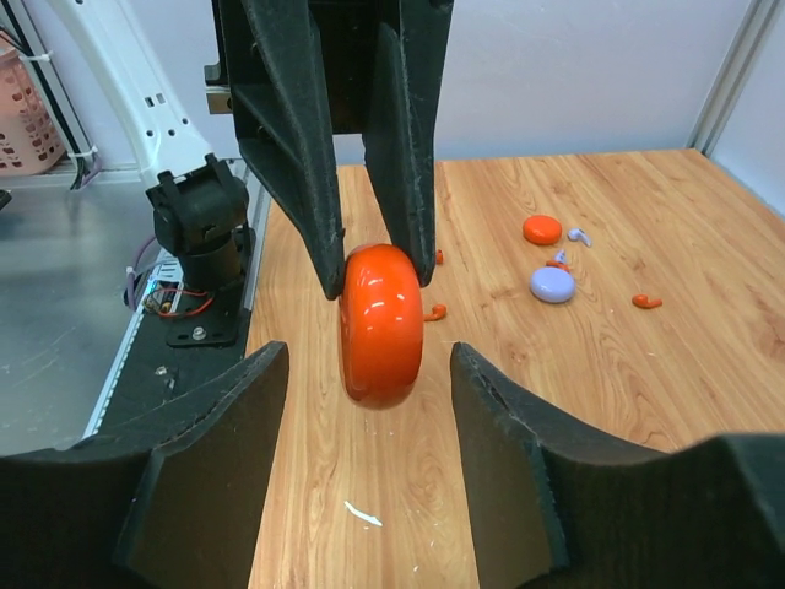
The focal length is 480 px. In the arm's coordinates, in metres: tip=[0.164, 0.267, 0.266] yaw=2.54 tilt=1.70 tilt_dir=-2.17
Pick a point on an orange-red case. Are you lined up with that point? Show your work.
Orange-red case: pixel (382, 322)
Where the gripper would land, going straight down: (368, 354)
Offset right in the image ≈ 0.004 m
Offset up in the image ≈ -0.014 m, ignoring height (the point only appears above the landing spot because of the viewpoint)
Image right, in the arm's axes = (cos(yaw), sin(yaw)) = (cos(2.54), sin(2.54)) = (-0.824, 0.566)
Image up, in the arm's axes = (-sin(yaw), cos(yaw)) = (-0.566, -0.824)
Move = offset right · image right + offset up · image up = 0.004 · (-0.824, 0.566) + (-0.014) · (-0.566, -0.824) = (0.005, 0.014) m
Target = tip + move = (0.164, 0.267) + (0.005, 0.014) = (0.169, 0.281) m
Length of the move = √(0.005² + 0.014²) = 0.015 m
Lined up (within 0.02 m)? 0.015 < 0.02, so yes
